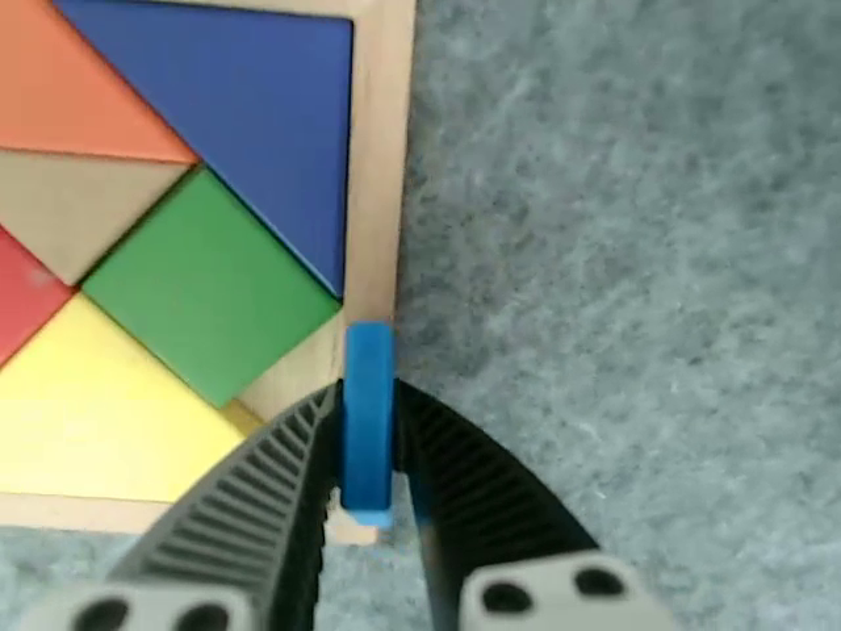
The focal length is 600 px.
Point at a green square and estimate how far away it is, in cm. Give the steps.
Location: (210, 297)
Edges: (139, 225), (276, 362)
Size in the image = √((276 - 139)² + (362 - 225)²) = 194 px
Physical size ≈ 3.5 cm
Depth = focal length · physical size / size in the image = 600 · 3.5 / 194 = 10.8 cm
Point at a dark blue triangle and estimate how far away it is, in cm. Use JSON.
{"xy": [250, 118], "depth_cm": 9.9}
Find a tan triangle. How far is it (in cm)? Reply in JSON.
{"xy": [65, 210], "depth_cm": 10.5}
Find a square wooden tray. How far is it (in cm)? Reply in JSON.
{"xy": [379, 196], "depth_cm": 10.6}
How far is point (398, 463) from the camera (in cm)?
11.9
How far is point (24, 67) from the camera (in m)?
0.093
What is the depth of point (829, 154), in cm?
10.6
